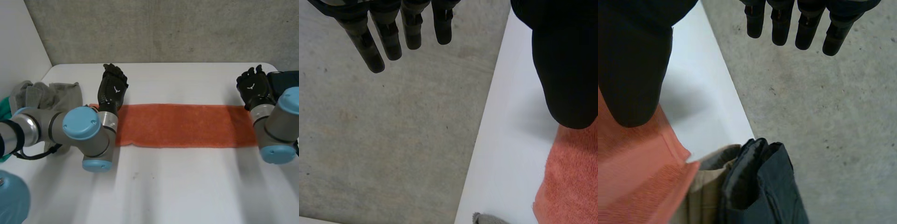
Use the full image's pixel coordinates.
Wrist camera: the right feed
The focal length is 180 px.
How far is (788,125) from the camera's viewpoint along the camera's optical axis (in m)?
0.581

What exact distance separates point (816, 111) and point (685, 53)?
40.3cm

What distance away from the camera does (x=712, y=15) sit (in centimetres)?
54.6

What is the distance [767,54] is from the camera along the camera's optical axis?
0.542 m

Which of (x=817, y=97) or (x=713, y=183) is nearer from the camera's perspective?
(x=713, y=183)

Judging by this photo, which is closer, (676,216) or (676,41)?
(676,216)

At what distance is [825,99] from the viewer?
0.539 m

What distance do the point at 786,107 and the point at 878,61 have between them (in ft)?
0.902

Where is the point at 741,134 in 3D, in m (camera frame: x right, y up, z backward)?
(-0.012, -0.063, -0.488)

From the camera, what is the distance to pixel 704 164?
0.865 feet

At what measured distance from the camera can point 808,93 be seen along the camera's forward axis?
54.5 centimetres

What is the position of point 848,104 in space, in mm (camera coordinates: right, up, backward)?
(299, 17, -530)

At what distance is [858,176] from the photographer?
1.884 feet

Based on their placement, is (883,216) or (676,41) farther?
(883,216)

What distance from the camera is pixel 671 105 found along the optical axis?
0.249 m

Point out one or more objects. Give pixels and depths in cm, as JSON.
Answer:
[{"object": "beige cloth", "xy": [703, 196], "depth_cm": 18.7}]

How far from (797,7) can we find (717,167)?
1.512 feet

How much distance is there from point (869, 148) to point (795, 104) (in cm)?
25.8
